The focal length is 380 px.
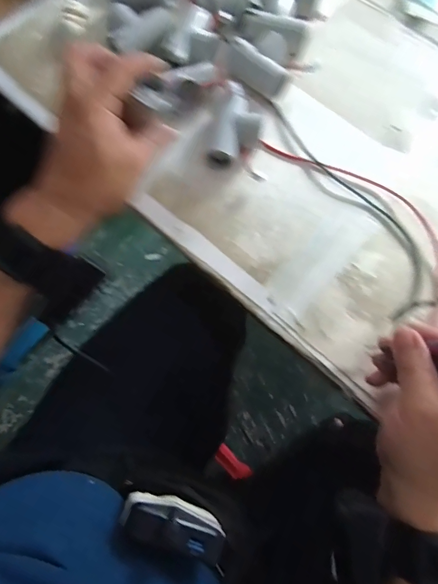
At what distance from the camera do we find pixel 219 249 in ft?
1.276

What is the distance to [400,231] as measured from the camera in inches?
15.45

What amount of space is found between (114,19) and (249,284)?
0.359m

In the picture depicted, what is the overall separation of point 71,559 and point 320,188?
38.9 centimetres

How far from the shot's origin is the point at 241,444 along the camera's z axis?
1.030m

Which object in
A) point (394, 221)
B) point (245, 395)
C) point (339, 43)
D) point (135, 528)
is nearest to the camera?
point (135, 528)

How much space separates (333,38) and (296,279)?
12.12 inches

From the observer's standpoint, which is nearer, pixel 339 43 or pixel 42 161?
pixel 42 161

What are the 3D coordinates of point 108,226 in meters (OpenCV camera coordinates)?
(-0.354, -0.210, 1.206)

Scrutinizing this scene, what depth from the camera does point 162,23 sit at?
431mm

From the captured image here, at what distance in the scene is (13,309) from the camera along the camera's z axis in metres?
0.314

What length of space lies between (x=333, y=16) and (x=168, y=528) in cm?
56.6

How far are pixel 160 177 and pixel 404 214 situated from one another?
0.258m

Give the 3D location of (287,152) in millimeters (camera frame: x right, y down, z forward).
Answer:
(76, -155, 419)

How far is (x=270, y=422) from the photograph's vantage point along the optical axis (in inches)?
40.62

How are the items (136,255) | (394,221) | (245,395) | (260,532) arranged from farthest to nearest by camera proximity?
(136,255)
(245,395)
(394,221)
(260,532)

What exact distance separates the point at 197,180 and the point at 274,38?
0.191 metres

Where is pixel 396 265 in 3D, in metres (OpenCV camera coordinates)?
(0.179, -0.027, 0.383)

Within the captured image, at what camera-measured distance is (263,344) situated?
105.7cm

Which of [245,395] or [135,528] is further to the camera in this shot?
[245,395]

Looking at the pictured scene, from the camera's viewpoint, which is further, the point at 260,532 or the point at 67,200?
the point at 260,532

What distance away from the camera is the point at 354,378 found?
0.347 metres

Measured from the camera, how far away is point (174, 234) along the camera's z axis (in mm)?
386
